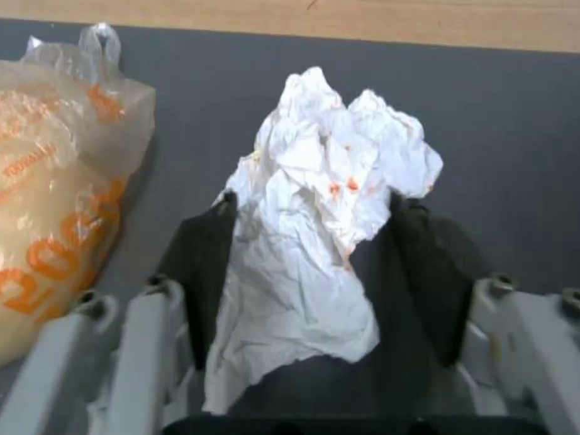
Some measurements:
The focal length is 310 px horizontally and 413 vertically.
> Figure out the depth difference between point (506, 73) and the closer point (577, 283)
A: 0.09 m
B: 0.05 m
B: 0.05 m
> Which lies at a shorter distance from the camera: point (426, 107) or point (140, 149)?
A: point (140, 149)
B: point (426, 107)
A: point (140, 149)
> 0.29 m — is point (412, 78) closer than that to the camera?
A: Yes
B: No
A: Yes
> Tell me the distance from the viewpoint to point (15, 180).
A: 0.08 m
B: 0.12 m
A: 0.08 m
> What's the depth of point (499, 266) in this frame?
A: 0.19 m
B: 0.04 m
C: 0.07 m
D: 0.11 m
D: 0.11 m
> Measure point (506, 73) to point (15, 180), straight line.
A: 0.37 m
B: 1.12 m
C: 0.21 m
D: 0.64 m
C: 0.21 m
